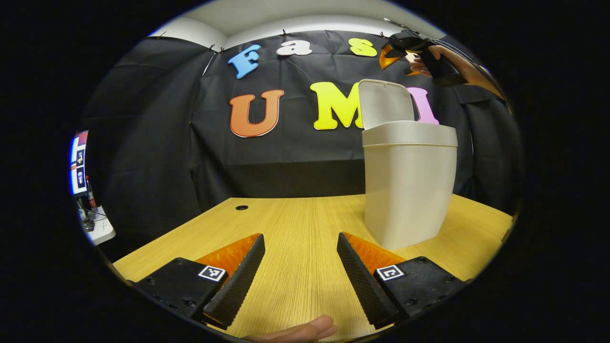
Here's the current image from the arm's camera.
<question>Which is more close to camera, the pale desktop bin at (410,186) or the wooden table at (296,224)?
1: the pale desktop bin
2: the wooden table</question>
<answer>1</answer>
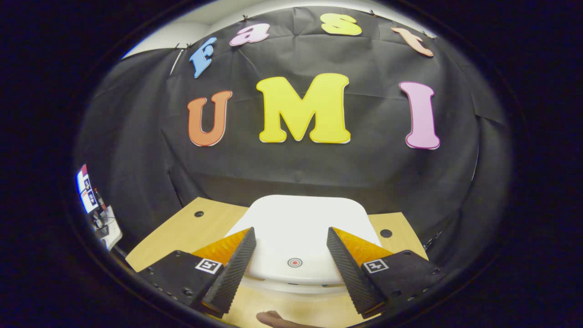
<question>Which is more close to camera, the lid at (300,218) or the spot at (317,135)?
1: the lid at (300,218)
2: the spot at (317,135)</question>
<answer>1</answer>
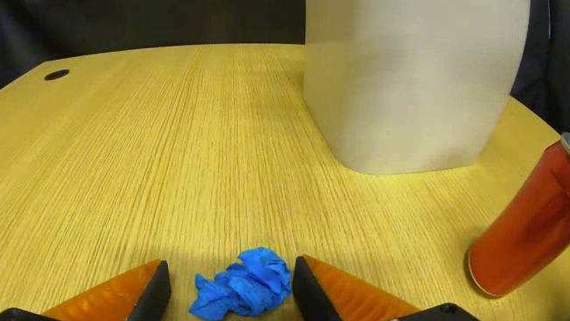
<question>Which is more close to camera, the wooden desk at (133,155) or the white bin at (409,23)?
1: the wooden desk
2: the white bin</question>
<answer>2</answer>
